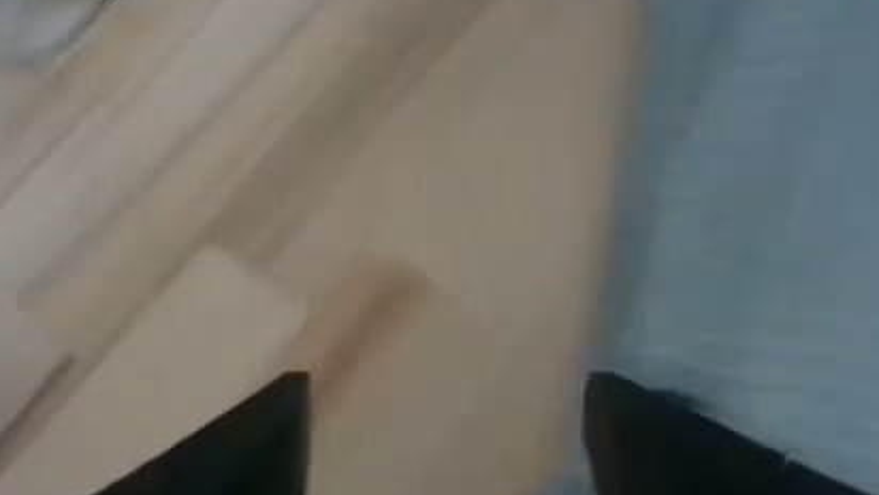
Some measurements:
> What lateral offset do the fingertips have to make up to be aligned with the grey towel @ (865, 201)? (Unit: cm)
right: 11.2
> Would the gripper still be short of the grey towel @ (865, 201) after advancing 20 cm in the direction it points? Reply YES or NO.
NO
